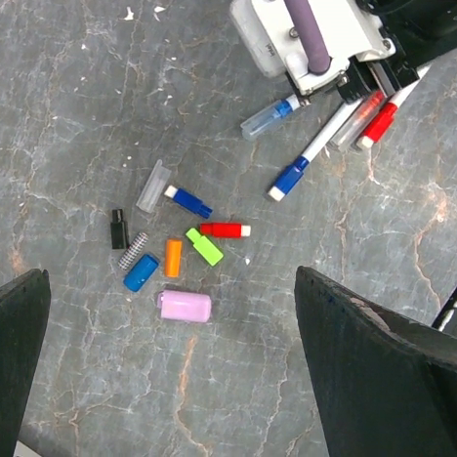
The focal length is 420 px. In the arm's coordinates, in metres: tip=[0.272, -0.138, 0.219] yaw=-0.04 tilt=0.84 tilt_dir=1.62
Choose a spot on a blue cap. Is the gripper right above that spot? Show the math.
Blue cap: at (139, 275)
Where the gripper would land: (196, 236)
Gap right in the picture ≈ -0.047 m
Gap up in the picture ≈ -0.032 m
Picture right, in the arm's axes = (cos(yaw), sin(yaw)) = (cos(-0.04), sin(-0.04)) = (0.999, -0.040)
Picture up, in the arm's axes = (-sin(yaw), cos(yaw)) = (0.040, 0.999)
Move = gap right × picture right + gap up × picture up = -0.047 × (0.999, -0.040) + (-0.032) × (0.040, 0.999) = (-0.048, -0.030) m
Goal = tip + move = (0.272, -0.138) + (-0.048, -0.030) = (0.224, -0.168) m
Distance to move = √((-0.048)² + (-0.030)²) = 0.057 m
Lined up (within 0.02 m)? 0.057 ≥ 0.02, so no
